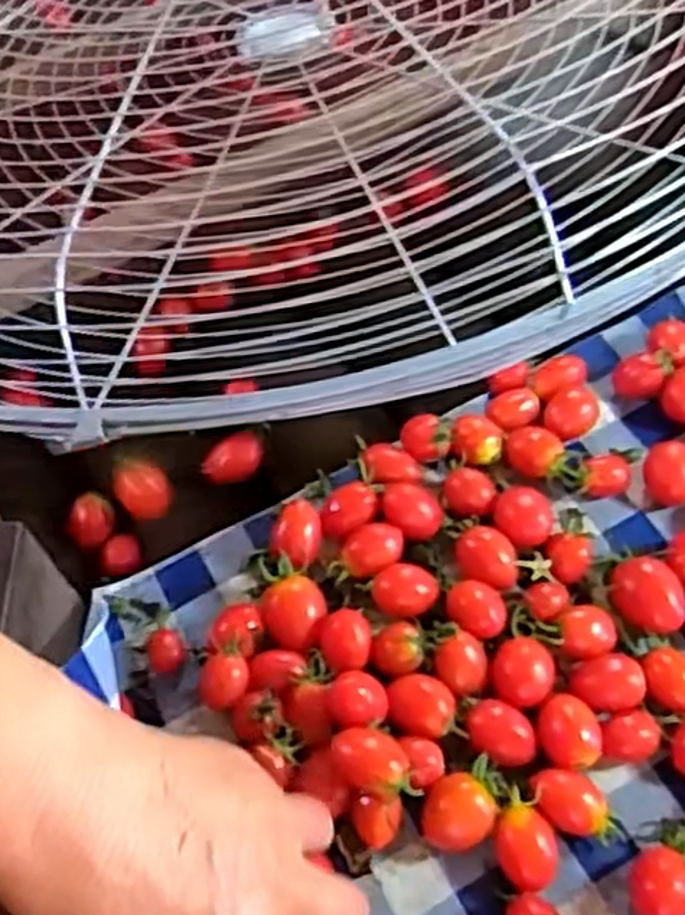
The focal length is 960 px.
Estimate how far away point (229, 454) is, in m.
0.532
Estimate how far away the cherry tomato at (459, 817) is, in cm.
38.8
